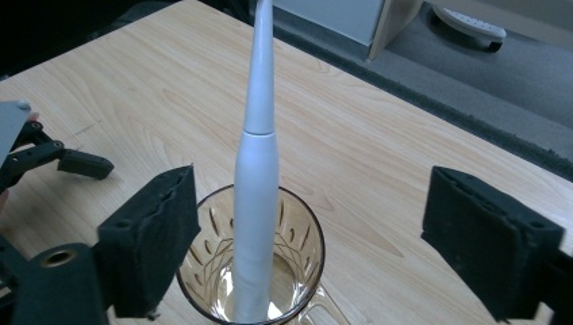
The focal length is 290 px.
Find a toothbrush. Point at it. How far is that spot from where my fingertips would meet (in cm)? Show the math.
Where the fingertips would meet: at (309, 179), depth ≈ 11.2 cm
Toothbrush: at (257, 155), depth ≈ 14.1 cm
Ahead = object depth − fingertip depth = 14.1 − 11.2 = 2.9 cm
Right of the fingertips ≈ -2.3 cm
Down from the fingertips ≈ -1.0 cm
Total distance = √(ahead² + right² + down²) = √(2.9² + (-2.3)² + (-1.0)²) = 3.8 cm
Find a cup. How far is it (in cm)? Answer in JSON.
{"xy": [206, 280], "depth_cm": 19.4}
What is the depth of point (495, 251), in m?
0.067
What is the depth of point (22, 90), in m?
0.351
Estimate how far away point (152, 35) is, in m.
0.428
